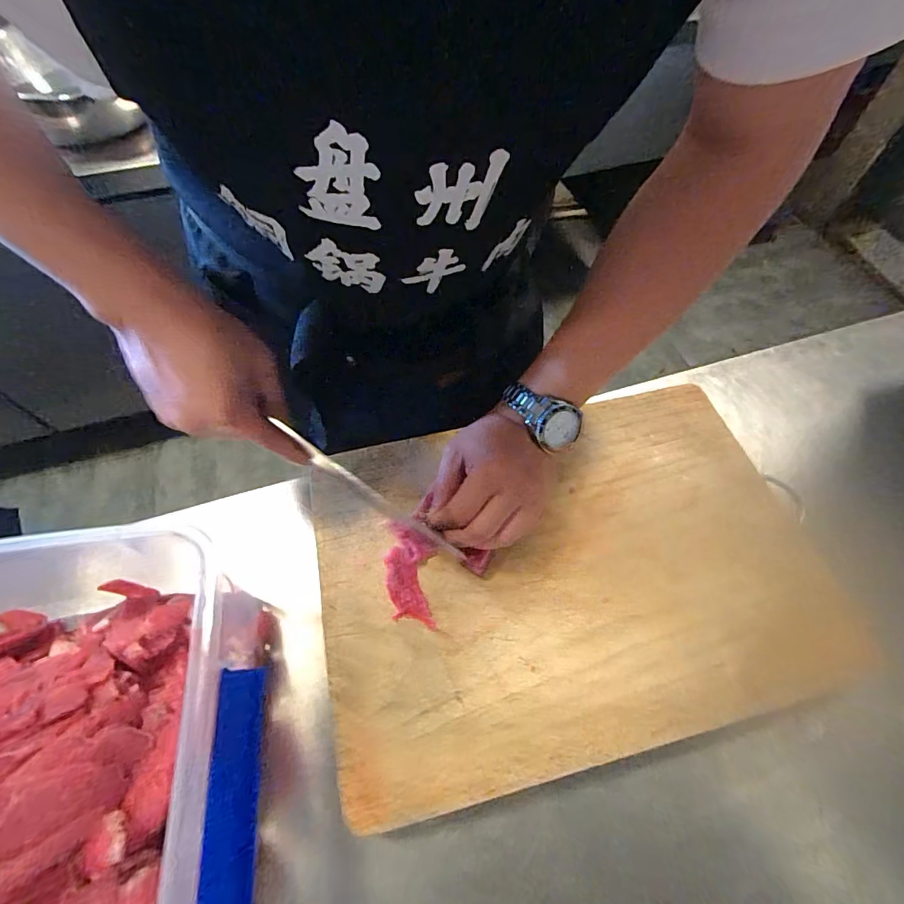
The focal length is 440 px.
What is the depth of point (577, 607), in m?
0.355
